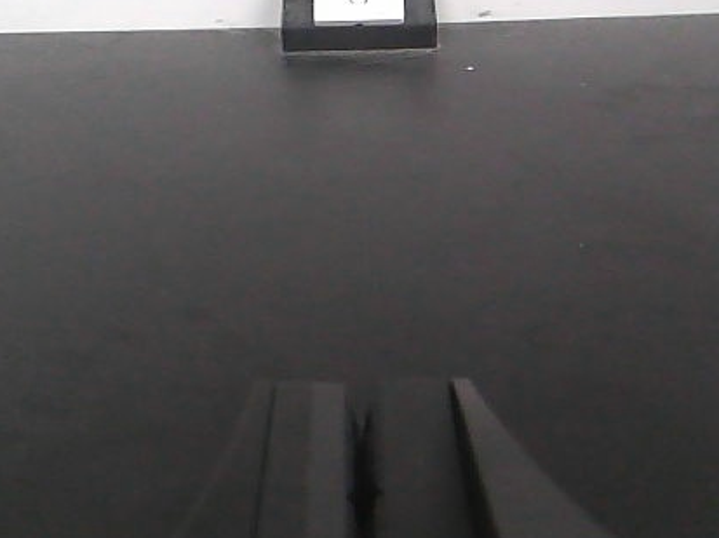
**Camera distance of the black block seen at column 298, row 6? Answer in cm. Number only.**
81.4

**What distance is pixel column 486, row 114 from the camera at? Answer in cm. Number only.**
62.3

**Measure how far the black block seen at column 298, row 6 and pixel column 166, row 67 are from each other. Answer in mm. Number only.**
162

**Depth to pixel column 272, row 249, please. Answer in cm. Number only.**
46.7

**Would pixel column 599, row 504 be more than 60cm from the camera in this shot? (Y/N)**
N

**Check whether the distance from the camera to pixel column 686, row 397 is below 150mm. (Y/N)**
N

